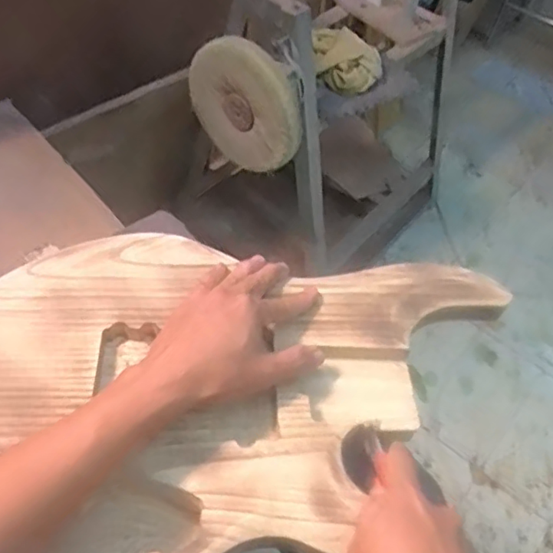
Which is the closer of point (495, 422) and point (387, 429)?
point (387, 429)

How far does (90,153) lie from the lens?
1.305m

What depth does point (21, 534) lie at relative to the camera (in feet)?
1.133

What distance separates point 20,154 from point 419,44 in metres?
1.013

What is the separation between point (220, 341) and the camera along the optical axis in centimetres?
44.2

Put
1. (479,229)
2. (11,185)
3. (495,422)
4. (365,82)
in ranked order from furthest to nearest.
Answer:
1. (479,229)
2. (495,422)
3. (365,82)
4. (11,185)

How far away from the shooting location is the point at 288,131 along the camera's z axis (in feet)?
3.547

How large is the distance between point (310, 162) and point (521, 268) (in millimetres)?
951

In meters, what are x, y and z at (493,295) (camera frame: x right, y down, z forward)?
(0.205, 0.018, 0.562)

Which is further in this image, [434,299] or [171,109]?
[171,109]

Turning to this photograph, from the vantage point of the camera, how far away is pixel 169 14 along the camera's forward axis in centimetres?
140.8

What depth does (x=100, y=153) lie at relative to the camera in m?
1.331

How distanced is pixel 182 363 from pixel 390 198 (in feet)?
4.945

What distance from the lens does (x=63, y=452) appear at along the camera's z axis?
372 mm

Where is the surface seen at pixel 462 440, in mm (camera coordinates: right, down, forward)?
(496, 437, 1583)

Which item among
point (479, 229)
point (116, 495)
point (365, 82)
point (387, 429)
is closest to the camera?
point (116, 495)

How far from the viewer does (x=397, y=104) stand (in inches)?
91.34

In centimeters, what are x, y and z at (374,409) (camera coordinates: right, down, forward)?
(8.1, 11.1, 49.3)

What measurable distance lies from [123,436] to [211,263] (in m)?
0.200

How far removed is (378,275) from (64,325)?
28.5cm

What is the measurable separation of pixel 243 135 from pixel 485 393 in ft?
3.350

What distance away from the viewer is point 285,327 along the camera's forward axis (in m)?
0.509
